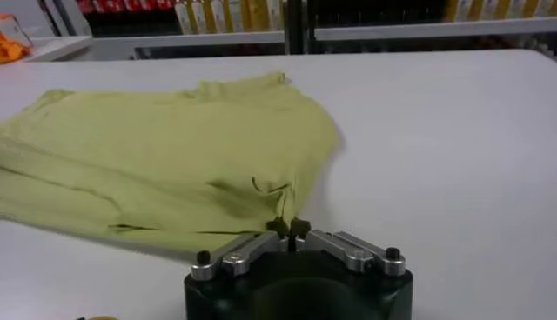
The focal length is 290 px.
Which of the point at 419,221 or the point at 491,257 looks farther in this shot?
the point at 419,221

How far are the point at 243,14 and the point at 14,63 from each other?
699 millimetres

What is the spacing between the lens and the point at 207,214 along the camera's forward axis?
10.63 inches

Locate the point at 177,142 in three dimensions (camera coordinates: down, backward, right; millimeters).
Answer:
(-27, -370, -134)

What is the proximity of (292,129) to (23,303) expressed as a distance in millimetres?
297

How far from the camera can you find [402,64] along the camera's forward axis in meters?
0.52

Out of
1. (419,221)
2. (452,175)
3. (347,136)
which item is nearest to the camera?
(419,221)

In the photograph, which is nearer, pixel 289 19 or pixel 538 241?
pixel 538 241

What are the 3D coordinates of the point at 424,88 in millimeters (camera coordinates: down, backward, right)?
(-115, -441, 219)

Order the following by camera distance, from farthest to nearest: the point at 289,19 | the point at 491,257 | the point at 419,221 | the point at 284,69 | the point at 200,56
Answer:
the point at 200,56
the point at 289,19
the point at 284,69
the point at 419,221
the point at 491,257

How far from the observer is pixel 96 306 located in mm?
209

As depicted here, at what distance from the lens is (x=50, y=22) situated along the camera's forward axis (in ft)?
3.64

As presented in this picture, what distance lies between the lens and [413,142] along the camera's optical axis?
0.34m

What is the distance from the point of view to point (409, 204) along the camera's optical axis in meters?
0.26

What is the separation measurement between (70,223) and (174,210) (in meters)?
0.10

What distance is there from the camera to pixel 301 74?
52.5 cm

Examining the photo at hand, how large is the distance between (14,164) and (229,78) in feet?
1.10

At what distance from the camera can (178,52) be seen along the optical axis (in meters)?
1.38

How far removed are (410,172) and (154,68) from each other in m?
0.56

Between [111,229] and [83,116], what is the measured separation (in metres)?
0.28

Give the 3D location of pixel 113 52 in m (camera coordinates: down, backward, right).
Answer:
(-0.478, -1.236, -0.725)

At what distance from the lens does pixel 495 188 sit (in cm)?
27.0

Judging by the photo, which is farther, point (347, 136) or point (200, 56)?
point (200, 56)
